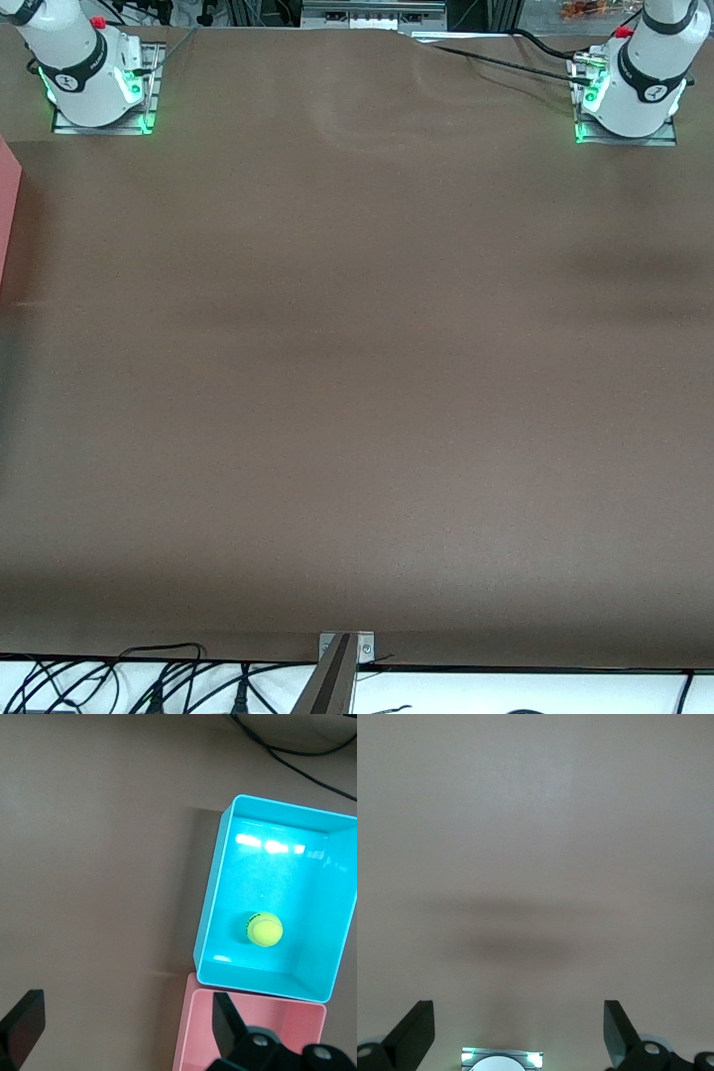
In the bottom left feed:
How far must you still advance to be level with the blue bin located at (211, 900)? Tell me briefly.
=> About 326 mm along the axis.
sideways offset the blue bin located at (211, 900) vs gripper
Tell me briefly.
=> Probably 118 mm to the right.
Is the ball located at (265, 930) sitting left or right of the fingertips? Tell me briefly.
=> Right for the ball located at (265, 930).
